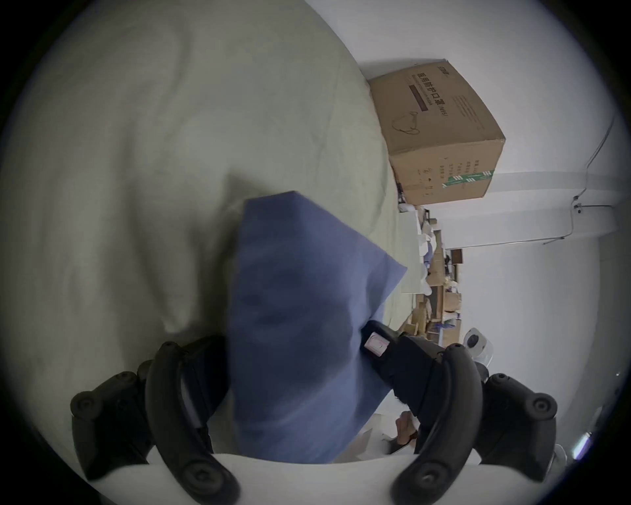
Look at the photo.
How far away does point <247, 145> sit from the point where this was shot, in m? Roughly 0.106 meters.
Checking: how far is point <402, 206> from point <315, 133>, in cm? Roughly 54.0 centimeters.
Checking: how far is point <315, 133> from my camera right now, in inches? Roughly 7.0 inches.
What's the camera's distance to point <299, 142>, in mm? Roughly 154 millimeters.
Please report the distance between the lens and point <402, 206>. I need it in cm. Roughly 61.6 centimeters.
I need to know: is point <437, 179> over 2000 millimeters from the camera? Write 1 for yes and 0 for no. 0
